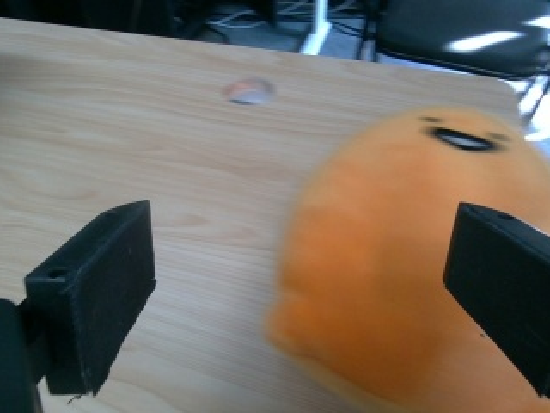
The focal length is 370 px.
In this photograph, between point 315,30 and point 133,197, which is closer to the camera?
point 133,197

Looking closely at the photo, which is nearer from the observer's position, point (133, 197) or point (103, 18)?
point (133, 197)

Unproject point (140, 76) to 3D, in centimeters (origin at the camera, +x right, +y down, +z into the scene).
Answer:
(-14.4, -13.8, 39.1)

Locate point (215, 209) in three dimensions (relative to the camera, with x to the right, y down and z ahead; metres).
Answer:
(-0.043, 0.002, 0.267)

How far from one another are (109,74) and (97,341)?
393mm

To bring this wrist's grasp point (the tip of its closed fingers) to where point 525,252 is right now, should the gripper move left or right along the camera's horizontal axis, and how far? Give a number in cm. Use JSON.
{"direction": "right", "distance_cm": 4.4}

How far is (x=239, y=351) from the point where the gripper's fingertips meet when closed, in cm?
11.6

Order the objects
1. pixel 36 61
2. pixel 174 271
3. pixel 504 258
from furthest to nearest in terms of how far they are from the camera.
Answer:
pixel 36 61 > pixel 174 271 > pixel 504 258

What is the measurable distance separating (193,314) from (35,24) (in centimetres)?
49.0

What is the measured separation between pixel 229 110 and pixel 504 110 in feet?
0.81

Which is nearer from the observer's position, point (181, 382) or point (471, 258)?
point (471, 258)

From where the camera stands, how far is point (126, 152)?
311mm

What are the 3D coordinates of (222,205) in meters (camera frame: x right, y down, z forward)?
(-0.038, -0.001, 0.270)

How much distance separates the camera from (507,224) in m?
0.08

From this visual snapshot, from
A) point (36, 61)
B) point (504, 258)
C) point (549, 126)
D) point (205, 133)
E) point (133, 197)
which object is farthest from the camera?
point (549, 126)

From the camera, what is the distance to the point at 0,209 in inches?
10.65

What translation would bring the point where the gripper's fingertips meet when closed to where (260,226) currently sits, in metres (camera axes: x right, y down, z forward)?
(-0.015, 0.007, 0.144)

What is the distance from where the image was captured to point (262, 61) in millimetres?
406

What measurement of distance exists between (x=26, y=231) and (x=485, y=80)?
0.42 meters

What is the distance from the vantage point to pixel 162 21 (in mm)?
1451

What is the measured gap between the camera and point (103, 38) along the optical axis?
0.45 m

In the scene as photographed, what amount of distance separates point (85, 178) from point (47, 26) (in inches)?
12.78

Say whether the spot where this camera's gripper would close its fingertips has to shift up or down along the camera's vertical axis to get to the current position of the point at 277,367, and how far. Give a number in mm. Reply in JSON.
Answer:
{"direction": "down", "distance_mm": 78}

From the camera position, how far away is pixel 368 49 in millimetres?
918

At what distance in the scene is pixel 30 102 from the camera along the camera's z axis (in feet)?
1.19

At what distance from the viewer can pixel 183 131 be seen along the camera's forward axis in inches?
12.86

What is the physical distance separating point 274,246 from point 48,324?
186 millimetres
